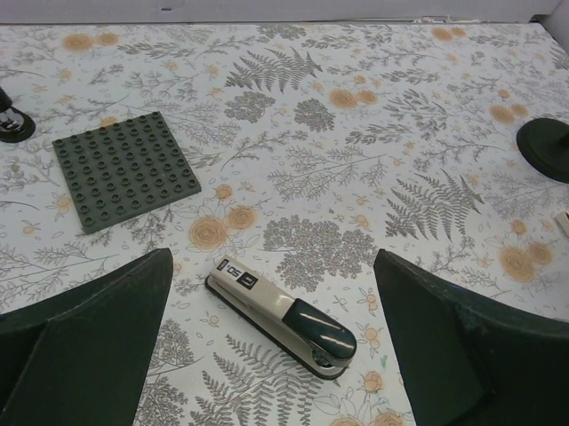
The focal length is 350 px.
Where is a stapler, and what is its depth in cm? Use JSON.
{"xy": [279, 316], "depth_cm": 29.3}
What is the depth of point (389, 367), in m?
0.334
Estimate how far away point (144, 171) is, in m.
0.391
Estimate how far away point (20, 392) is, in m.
0.063
